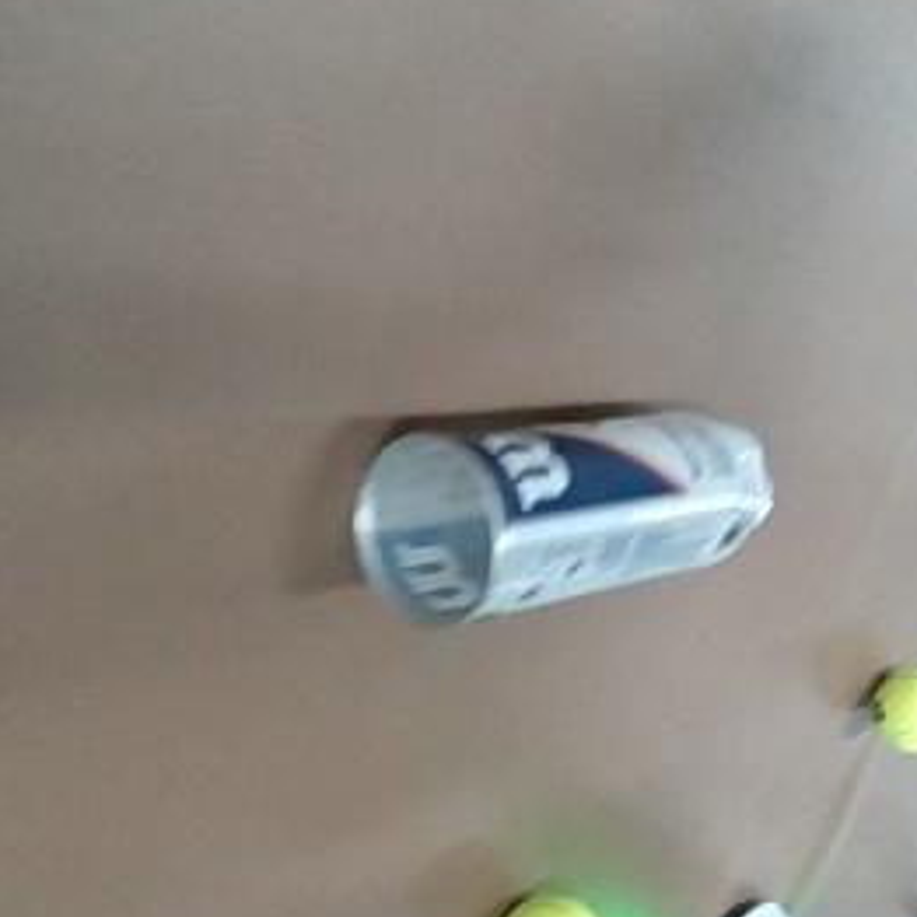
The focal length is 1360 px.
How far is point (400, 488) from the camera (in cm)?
53.8
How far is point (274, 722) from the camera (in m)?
0.569
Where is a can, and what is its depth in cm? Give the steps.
Position in the image: (558, 512)
Edge pixels: (553, 424), (571, 601)
Apparent span = sqrt((571 - 553)^2 + (601 - 424)^2) = 178 px
Real span ≈ 7.5 cm
Distance = focal length * real span / apparent span = 1360 * 7.5 / 178 = 57.3 cm
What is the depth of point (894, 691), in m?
1.130
